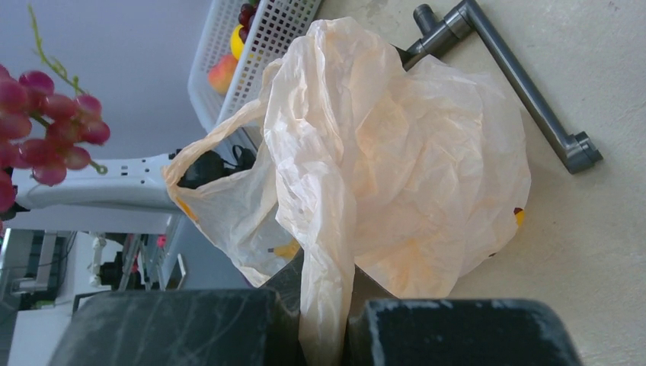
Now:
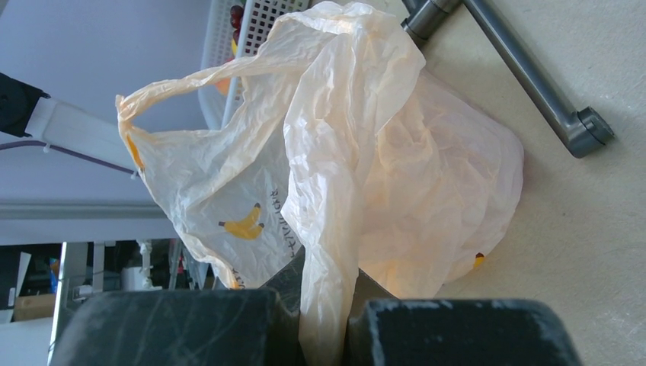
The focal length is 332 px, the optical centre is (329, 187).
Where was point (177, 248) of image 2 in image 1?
[133, 246]
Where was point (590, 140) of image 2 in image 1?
[585, 159]
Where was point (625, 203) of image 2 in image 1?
[608, 215]
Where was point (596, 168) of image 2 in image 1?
[585, 184]
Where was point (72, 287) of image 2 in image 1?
[12, 279]
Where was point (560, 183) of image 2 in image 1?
[552, 195]
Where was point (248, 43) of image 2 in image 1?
[256, 41]
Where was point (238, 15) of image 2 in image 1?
[248, 13]
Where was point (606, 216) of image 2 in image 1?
[591, 225]
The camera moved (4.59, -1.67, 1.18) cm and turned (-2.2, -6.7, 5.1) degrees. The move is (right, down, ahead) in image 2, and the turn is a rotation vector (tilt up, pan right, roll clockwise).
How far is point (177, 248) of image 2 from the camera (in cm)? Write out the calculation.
Match in image 1: (133, 246)
Lens distortion: small
With the camera's turn undone = (133, 246) rotated by (2.2, 6.7, -5.1) degrees = (188, 244)
Disparity in x = 188 − 177 = 11 px
Pixels from centre = 188 − 329 = -141 px
Depth = (focal length × move right − pixels from centre × move ahead) / disparity = (332 × 4.59 − (-141) × 1.18) / 11 = (1523.88 − (-166.38)) / 11 = 1690.26 / 11 = 153.7 cm
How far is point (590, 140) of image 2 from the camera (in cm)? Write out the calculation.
Match in image 1: (585, 159)
Lens distortion: small
With the camera's turn undone = (585, 159) rotated by (2.2, 6.7, -5.1) degrees = (650, 115)
Disparity in x = 650 − 590 = 60 px
Pixels from centre = 650 − 329 = 321 px
Depth = (focal length × move right − pixels from centre × move ahead) / disparity = (332 × 4.59 − 321 × 1.18) / 60 = (1523.88 − 378.78) / 60 = 1145.1 / 60 = 19.1 cm
